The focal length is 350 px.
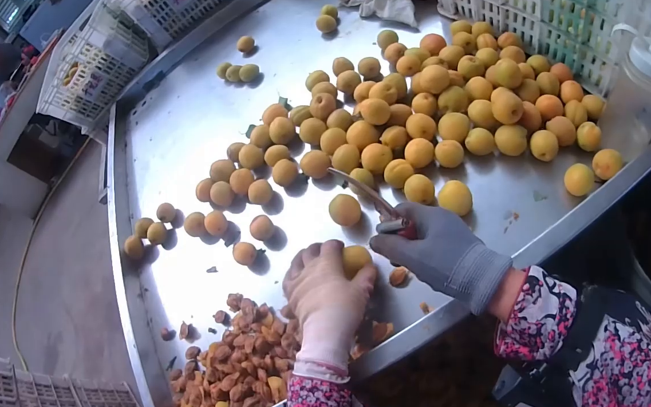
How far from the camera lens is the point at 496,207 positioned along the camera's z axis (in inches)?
16.51

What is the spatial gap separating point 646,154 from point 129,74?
1282mm

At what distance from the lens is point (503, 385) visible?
0.22m

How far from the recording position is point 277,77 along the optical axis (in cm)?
71.3

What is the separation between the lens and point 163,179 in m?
0.72

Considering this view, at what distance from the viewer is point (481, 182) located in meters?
0.46

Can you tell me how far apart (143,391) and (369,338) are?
378 mm

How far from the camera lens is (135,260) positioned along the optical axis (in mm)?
613

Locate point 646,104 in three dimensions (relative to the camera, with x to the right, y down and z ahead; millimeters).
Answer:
(391, -148, 289)

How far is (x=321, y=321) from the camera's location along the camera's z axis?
344 mm

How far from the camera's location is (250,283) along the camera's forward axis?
0.52 m

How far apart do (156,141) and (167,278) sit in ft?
1.20

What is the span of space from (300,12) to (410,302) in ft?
2.50

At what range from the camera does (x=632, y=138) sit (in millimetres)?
359

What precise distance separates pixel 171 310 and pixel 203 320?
91 mm

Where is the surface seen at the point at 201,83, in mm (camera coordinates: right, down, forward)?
(-313, -305, 807)

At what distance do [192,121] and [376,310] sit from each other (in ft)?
1.95

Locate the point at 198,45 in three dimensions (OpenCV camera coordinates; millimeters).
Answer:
(-391, -484, 935)
